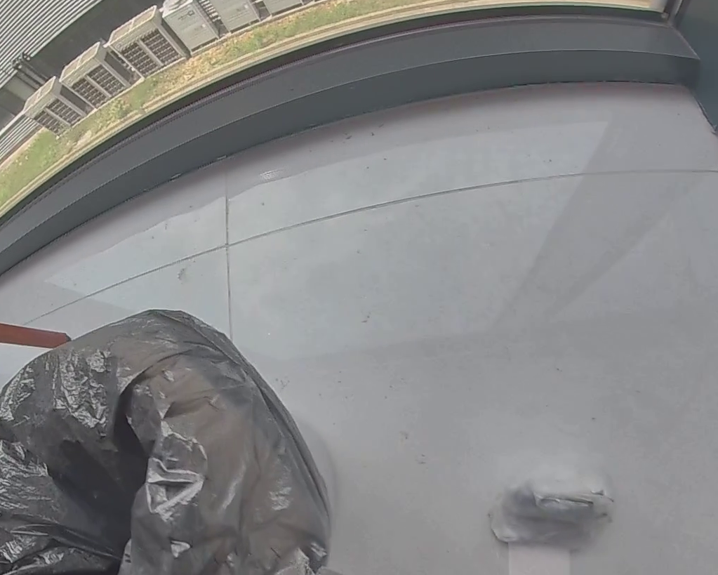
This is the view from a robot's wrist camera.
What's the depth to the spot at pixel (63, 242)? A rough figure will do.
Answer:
That's 54 cm.
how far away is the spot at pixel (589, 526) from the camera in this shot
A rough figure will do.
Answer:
Roughly 26 cm from the viewpoint.
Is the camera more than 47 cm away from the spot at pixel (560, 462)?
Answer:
No.
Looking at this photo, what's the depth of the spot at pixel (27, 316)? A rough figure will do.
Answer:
It's roughly 51 cm from the lens.
